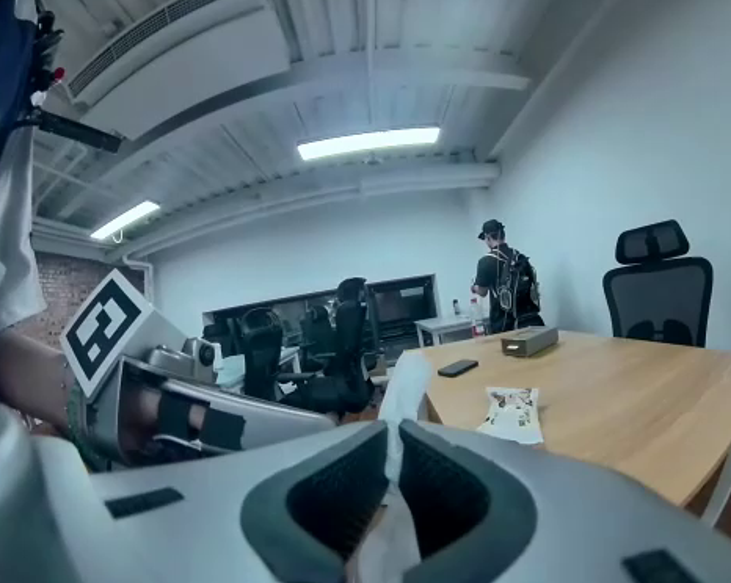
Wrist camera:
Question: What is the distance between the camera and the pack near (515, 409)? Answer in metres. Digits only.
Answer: 0.34

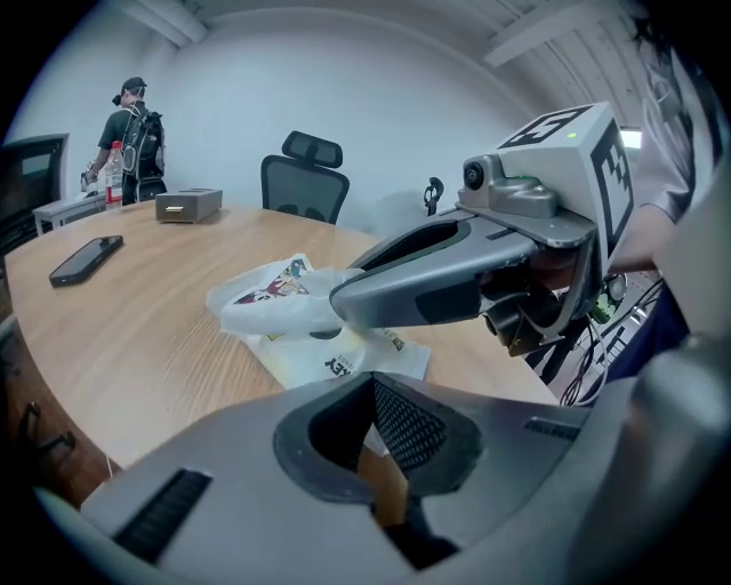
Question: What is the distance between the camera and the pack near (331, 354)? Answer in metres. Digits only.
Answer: 0.10

